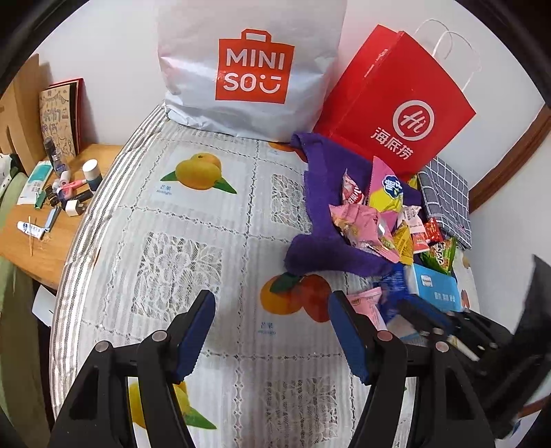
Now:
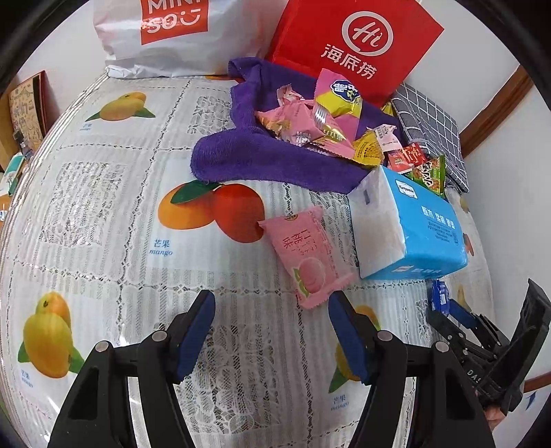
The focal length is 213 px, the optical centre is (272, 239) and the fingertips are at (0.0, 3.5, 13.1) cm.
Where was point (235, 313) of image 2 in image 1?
[316, 370]
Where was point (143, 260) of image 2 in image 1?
[254, 338]
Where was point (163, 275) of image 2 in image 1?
[269, 349]
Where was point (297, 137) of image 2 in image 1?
[362, 243]
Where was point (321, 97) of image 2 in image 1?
[375, 194]
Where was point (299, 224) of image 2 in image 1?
[360, 308]
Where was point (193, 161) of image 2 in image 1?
[288, 259]
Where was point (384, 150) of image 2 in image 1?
[410, 232]
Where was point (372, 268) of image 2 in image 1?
[400, 334]
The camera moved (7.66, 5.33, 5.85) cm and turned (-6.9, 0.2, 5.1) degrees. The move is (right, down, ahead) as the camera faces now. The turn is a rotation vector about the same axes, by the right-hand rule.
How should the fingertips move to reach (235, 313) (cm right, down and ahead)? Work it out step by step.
Match in image 1: (316, 370)
Lens distortion: too large to triangulate
Estimated depth ≈ 13.1 cm
Right of the camera ≈ -2.4 cm
Down from the camera ≈ 4.8 cm
Offset = (right, down, depth) − fingertips = (-2.4, 4.8, 13.1) − (0.0, 3.5, 13.1) = (-2.4, 1.3, 0.0) cm
If I closed now, would that point be between the fingertips? maybe
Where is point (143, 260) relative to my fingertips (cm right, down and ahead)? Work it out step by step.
Match in image 1: (254, 338)
Lens distortion: too large to triangulate
Estimated depth ≈ 12.3 cm
Right of the camera ≈ -8.6 cm
Down from the camera ≈ 1.4 cm
Offset = (right, down, depth) − fingertips = (-8.6, 1.4, 12.3) − (0.0, 3.5, 13.1) = (-8.6, -2.1, -0.8) cm
If I closed now, would that point be between the fingertips? no
